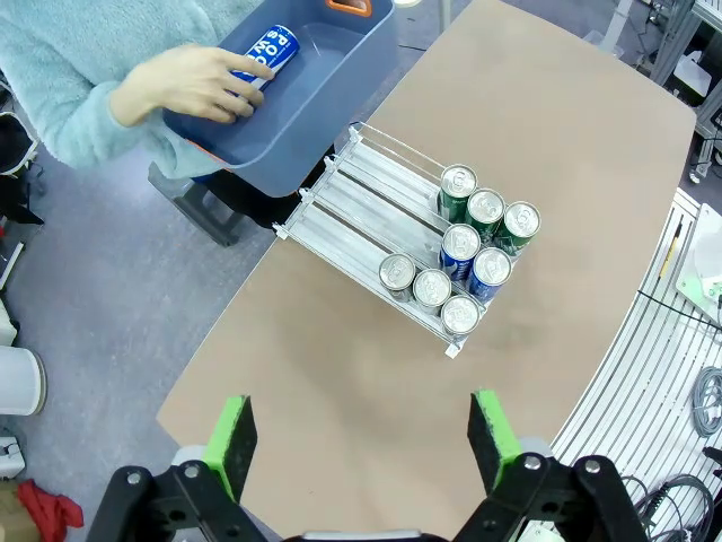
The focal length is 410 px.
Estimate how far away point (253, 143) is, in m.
0.507
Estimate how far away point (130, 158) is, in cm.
199.1
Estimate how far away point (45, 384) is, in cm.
172.9
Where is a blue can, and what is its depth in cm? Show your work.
Pixel: (490, 276)
Opposite edges: (473, 262), (501, 285)
Apparent size = sqrt((501 - 473)^2 + (285 - 262)^2) = 36 px
Real size ≈ 4.8 cm
Distance from the camera = focal length * real size / apparent size = 410 * 4.8 / 36 = 54.7 cm
